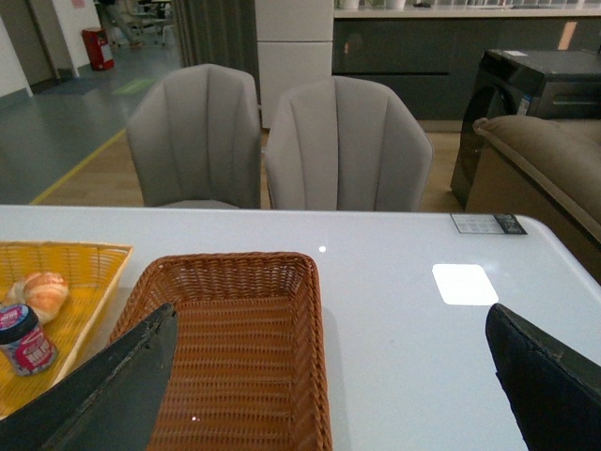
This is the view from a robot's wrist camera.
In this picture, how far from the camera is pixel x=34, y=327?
about 17.1in

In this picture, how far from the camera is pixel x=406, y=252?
about 27.3in

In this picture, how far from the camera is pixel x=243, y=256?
about 21.1in

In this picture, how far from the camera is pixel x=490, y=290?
about 24.1in

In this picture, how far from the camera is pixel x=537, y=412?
about 3.2in

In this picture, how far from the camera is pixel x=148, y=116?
about 45.5in

